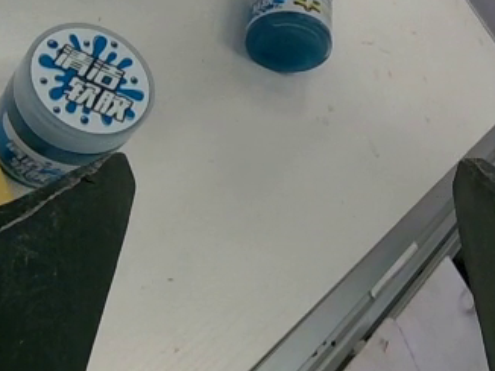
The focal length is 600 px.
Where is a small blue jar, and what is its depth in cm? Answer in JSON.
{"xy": [290, 5], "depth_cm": 42.4}
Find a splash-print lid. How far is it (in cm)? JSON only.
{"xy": [91, 84], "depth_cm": 28.6}
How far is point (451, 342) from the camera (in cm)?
45.0
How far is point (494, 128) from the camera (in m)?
0.64
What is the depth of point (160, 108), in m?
0.39
